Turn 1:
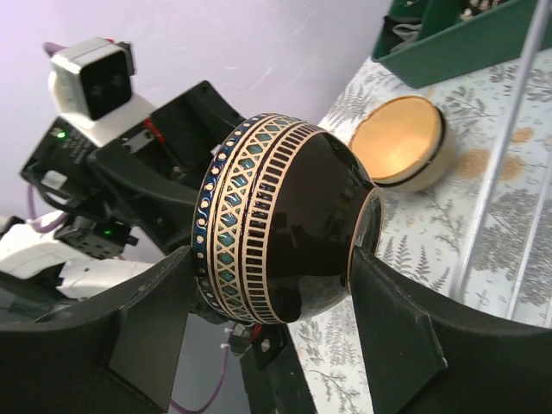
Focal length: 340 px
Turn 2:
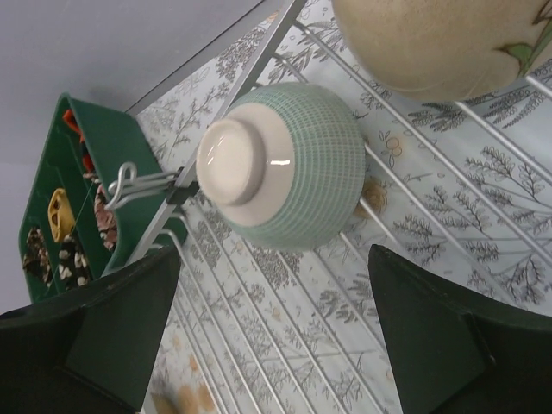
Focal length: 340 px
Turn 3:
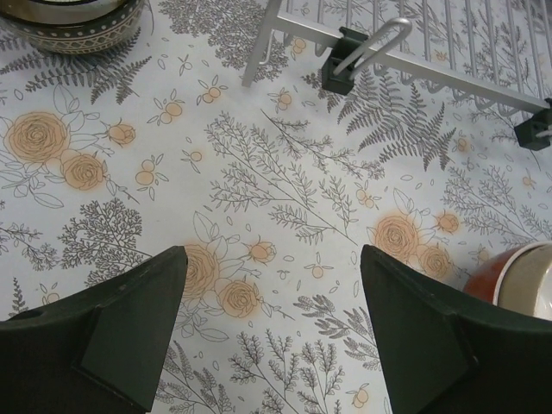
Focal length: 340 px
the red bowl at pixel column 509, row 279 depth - 22.5 cm
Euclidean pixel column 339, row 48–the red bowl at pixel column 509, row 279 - 19.0 cm
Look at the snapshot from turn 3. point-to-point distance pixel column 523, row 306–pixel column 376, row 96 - 20.7 cm
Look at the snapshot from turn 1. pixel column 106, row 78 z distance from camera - 22.7 cm
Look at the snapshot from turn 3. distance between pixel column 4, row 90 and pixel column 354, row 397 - 34.5 cm
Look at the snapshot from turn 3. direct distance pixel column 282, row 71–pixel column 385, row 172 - 12.8 cm
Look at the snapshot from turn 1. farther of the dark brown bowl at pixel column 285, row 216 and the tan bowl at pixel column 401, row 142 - The tan bowl
